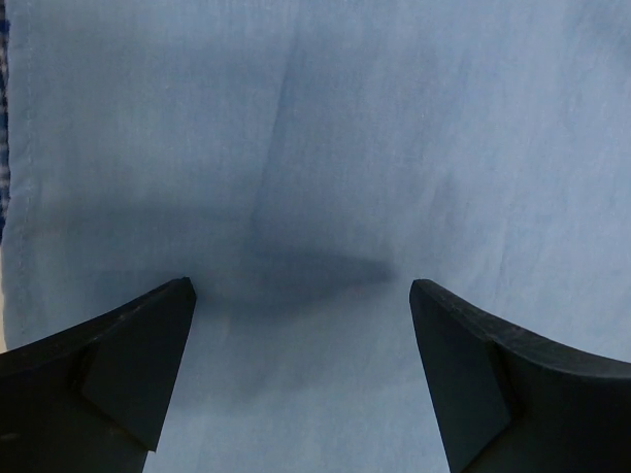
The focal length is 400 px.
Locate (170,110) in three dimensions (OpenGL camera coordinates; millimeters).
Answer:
(-46, 40, -129)

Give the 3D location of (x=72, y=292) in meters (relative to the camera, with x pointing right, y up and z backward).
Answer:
(-0.084, -0.019, -0.138)

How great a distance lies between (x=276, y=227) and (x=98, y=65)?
2.94 inches

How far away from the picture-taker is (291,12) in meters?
0.129

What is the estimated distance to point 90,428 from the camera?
0.275 feet

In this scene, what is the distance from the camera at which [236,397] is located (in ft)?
0.529

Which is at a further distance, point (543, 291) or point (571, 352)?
point (543, 291)

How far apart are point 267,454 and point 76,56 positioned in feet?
0.540

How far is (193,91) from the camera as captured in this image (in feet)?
0.422

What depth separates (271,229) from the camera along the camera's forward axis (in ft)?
0.487

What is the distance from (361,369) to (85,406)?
116mm

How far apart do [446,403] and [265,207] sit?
0.086 metres

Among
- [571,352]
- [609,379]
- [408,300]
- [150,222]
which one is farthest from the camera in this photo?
[408,300]

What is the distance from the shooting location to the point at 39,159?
116 millimetres

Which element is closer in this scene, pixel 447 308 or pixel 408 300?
pixel 447 308

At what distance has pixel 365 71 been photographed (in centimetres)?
14.0

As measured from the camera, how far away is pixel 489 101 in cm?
15.4

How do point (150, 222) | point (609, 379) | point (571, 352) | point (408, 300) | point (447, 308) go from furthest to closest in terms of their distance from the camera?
point (408, 300) > point (150, 222) > point (447, 308) > point (571, 352) > point (609, 379)

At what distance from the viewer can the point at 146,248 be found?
14.0cm

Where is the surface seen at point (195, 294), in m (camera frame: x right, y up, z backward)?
(-0.044, -0.021, -0.148)

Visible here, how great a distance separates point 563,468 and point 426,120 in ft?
0.387

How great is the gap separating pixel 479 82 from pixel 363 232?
0.232 ft
